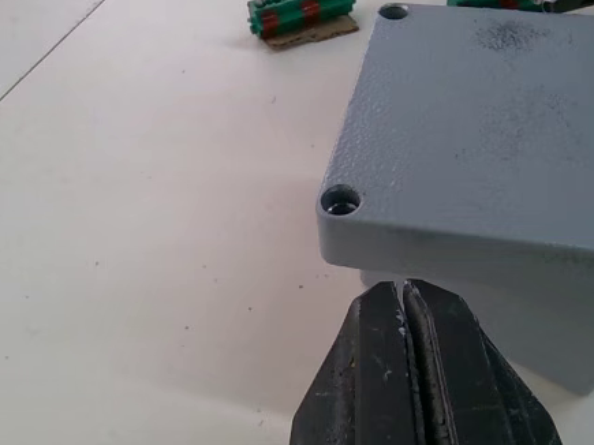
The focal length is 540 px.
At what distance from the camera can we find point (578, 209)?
95 millimetres

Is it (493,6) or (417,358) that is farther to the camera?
(493,6)

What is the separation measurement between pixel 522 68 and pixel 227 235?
101 millimetres

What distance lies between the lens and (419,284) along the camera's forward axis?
0.315 ft

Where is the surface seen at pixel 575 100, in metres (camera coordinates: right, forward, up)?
(0.062, 0.115, 0.027)

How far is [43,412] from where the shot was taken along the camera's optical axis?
146 millimetres

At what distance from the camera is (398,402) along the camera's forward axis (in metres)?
0.062

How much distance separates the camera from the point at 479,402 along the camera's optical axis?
0.061 meters

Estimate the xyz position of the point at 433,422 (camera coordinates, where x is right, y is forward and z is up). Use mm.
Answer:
(16, 61, -24)

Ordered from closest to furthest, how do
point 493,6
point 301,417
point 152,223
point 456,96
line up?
point 301,417 → point 456,96 → point 152,223 → point 493,6

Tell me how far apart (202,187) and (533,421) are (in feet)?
0.491

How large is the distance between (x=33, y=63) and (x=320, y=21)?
0.430 ft

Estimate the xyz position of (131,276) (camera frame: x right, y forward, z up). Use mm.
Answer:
(-51, 172, -17)

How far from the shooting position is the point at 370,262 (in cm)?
10.7

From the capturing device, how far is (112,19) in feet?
0.897

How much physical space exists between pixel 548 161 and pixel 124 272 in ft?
0.420

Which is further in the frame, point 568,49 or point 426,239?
point 568,49

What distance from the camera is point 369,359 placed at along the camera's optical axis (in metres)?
0.070

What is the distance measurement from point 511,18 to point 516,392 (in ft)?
0.349

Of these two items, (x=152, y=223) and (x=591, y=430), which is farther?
(x=152, y=223)

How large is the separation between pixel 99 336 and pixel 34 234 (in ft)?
0.171

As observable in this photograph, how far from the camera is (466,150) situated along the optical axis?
108mm

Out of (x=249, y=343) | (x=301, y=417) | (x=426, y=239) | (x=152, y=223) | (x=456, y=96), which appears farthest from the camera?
(x=152, y=223)
